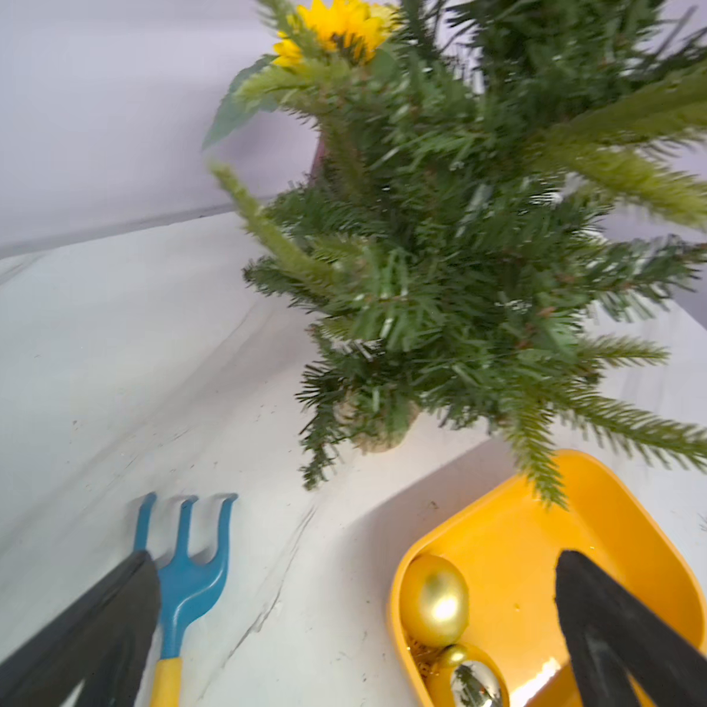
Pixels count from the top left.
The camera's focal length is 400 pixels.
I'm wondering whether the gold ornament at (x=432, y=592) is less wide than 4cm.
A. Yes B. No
B. No

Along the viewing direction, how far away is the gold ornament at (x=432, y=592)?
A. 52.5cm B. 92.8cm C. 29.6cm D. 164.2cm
C. 29.6cm

